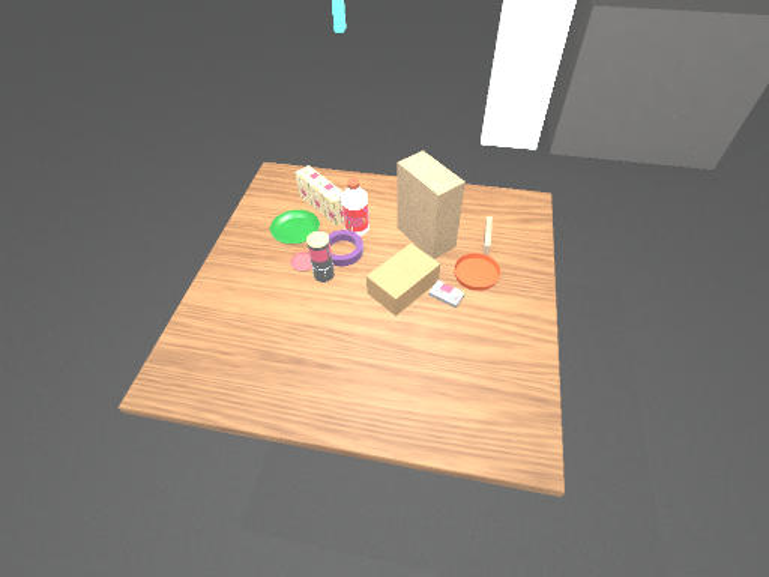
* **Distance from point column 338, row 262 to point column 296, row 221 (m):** 0.213
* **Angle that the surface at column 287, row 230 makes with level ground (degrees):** 1
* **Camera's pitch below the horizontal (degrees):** 51
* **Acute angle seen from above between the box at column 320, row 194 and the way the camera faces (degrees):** 40
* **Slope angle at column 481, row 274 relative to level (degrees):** 0
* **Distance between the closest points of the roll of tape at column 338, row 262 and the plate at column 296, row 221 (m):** 0.033
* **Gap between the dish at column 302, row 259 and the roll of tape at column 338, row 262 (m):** 0.019
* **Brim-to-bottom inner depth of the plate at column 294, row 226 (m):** 0.015
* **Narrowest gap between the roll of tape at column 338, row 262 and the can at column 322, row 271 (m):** 0.014
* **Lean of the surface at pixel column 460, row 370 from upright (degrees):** 90
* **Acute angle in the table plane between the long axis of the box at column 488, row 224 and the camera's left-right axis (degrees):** 79
